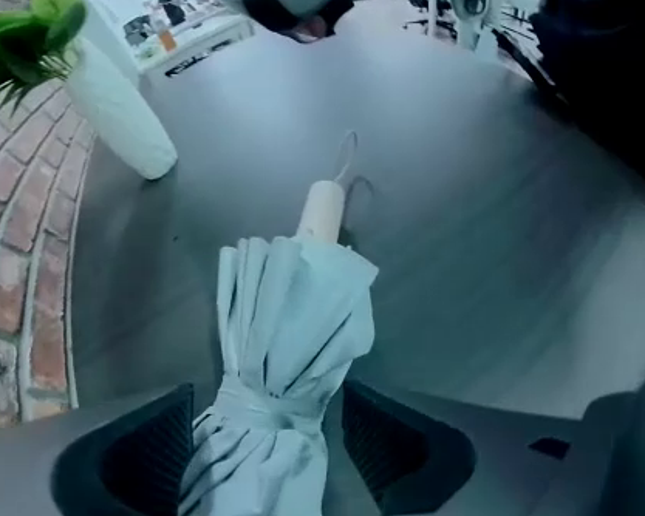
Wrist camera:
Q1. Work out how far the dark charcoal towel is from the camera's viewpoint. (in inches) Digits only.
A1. Not in the image.

Q2. In this image, is the light wooden handle over 4 inches away from the camera?
A2. Yes.

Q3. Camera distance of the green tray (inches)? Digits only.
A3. Can't see any green tray.

